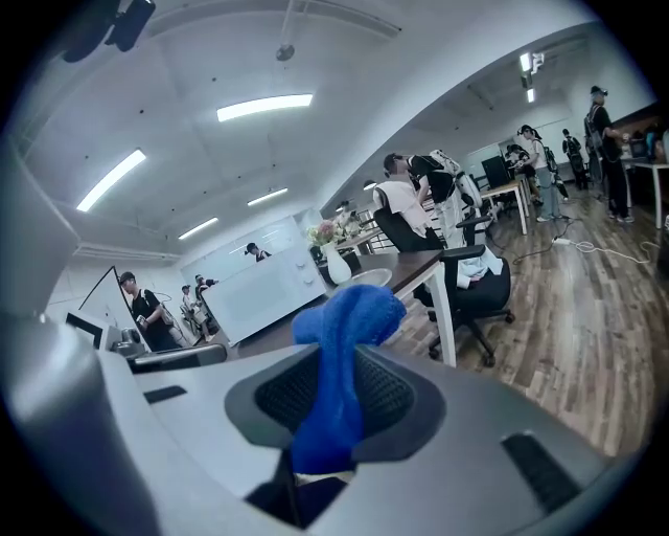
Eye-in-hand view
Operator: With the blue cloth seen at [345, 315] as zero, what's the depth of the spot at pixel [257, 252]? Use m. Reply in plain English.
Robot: Estimated 2.79 metres.
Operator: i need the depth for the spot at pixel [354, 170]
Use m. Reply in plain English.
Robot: Approximately 3.42 metres.
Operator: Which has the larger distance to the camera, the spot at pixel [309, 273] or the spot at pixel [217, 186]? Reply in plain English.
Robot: The spot at pixel [217, 186] is farther.
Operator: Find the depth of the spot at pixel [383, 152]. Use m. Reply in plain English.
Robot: The spot at pixel [383, 152] sits about 2.84 metres away.
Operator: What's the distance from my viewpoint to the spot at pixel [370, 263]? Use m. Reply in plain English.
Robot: It's roughly 0.90 metres from the lens.
